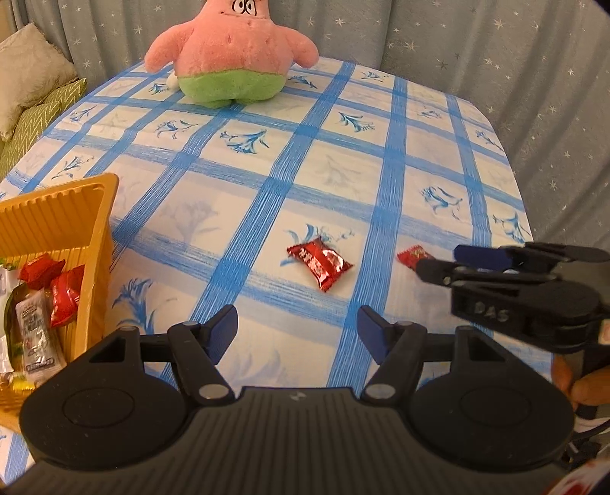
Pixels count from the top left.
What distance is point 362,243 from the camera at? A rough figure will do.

26cm, roughly.

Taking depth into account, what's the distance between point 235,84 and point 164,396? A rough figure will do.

~37cm

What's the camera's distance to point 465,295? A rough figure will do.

Close to 14cm.

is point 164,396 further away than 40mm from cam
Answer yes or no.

yes

